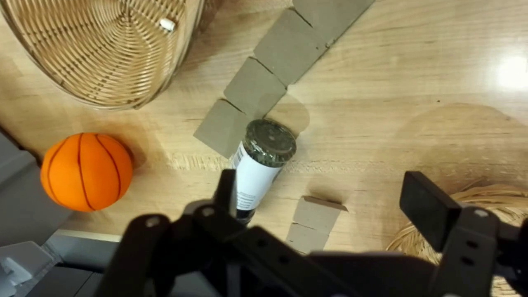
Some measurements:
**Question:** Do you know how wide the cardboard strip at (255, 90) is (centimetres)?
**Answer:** 4.4 cm

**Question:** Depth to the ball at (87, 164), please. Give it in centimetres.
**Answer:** 30.2 cm

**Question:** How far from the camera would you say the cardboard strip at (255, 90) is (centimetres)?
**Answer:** 27.3 cm

